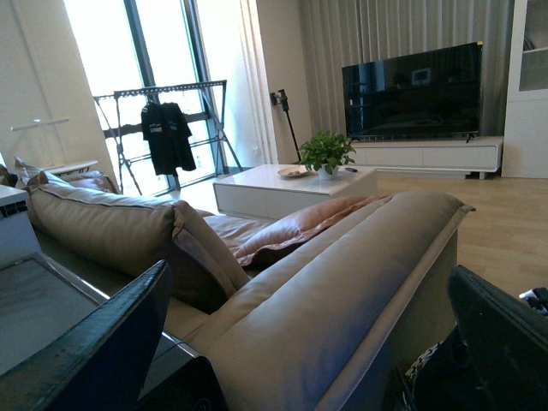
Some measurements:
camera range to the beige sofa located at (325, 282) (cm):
63
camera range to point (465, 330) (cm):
9
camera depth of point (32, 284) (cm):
51
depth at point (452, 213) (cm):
104
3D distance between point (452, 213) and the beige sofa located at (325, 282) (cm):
62
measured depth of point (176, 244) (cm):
64
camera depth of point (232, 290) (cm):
75
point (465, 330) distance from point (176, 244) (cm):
60
